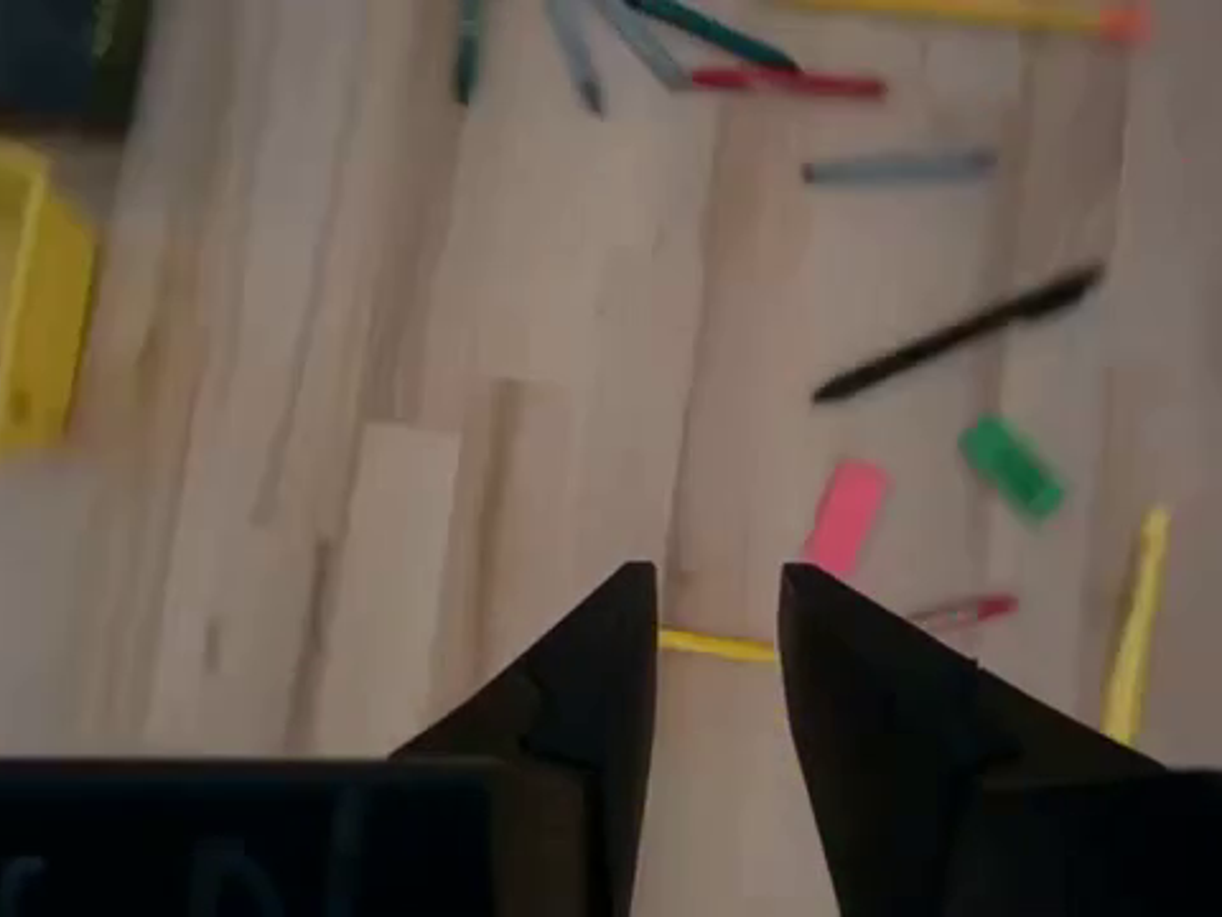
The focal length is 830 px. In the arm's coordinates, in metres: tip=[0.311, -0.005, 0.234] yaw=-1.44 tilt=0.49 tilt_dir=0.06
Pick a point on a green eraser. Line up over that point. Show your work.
Green eraser: pixel (999, 454)
Going straight down, the gripper lands at: (661, 589)
Gap right in the image ≈ 0.148 m
Gap up in the image ≈ 0.057 m
Image right, in the arm's axes = (cos(yaw), sin(yaw)) = (cos(-1.44), sin(-1.44)) = (0.130, -0.991)
Image up, in the arm's axes = (-sin(yaw), cos(yaw)) = (0.991, 0.130)
Move = gap right × image right + gap up × image up = 0.148 × (0.130, -0.991) + 0.057 × (0.991, 0.130) = (0.076, -0.139) m
New position = tip + move = (0.311, -0.005) + (0.076, -0.139) = (0.387, -0.144) m
Length of the move = √(0.076² + (-0.139)²) = 0.158 m
Lined up before moving (within 0.02 m)? 0.158 ≥ 0.02, so no
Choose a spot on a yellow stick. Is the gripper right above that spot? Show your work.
Yellow stick: pixel (1123, 696)
Going straight down, the gripper lands at: (661, 589)
Gap right in the image ≈ 0.200 m
Gap up in the image ≈ -0.047 m
Image right, in the arm's axes = (cos(yaw), sin(yaw)) = (cos(-1.44), sin(-1.44)) = (0.130, -0.991)
Image up, in the arm's axes = (-sin(yaw), cos(yaw)) = (0.991, 0.130)
Move = gap right × image right + gap up × image up = 0.200 × (0.130, -0.991) + (-0.047) × (0.991, 0.130) = (-0.021, -0.204) m
New position = tip + move = (0.311, -0.005) + (-0.021, -0.204) = (0.290, -0.209) m
Length of the move = √((-0.021)² + (-0.204)²) = 0.205 m
Lined up (within 0.02 m)? 0.205 ≥ 0.02, so no
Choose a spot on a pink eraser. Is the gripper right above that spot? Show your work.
Pink eraser: pixel (851, 500)
Going straight down, the gripper lands at: (661, 589)
Gap right in the image ≈ 0.082 m
Gap up in the image ≈ 0.038 m
Image right, in the arm's axes = (cos(yaw), sin(yaw)) = (cos(-1.44), sin(-1.44)) = (0.130, -0.991)
Image up, in the arm's axes = (-sin(yaw), cos(yaw)) = (0.991, 0.130)
Move = gap right × image right + gap up × image up = 0.082 × (0.130, -0.991) + 0.038 × (0.991, 0.130) = (0.048, -0.076) m
New position = tip + move = (0.311, -0.005) + (0.048, -0.076) = (0.359, -0.081) m
Length of the move = √(0.048² + (-0.076)²) = 0.090 m
Lined up (within 0.02 m)? 0.090 ≥ 0.02, so no
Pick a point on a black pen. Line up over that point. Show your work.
Black pen: pixel (1039, 304)
Going straight down, the gripper lands at: (661, 589)
Gap right in the image ≈ 0.171 m
Gap up in the image ≈ 0.126 m
Image right, in the arm's axes = (cos(yaw), sin(yaw)) = (cos(-1.44), sin(-1.44)) = (0.130, -0.991)
Image up, in the arm's axes = (-sin(yaw), cos(yaw)) = (0.991, 0.130)
Move = gap right × image right + gap up × image up = 0.171 × (0.130, -0.991) + 0.126 × (0.991, 0.130) = (0.147, -0.153) m
New position = tip + move = (0.311, -0.005) + (0.147, -0.153) = (0.458, -0.158) m
Length of the move = √(0.147² + (-0.153)²) = 0.212 m
Lined up before moving (within 0.02 m)? 0.212 ≥ 0.02, so no
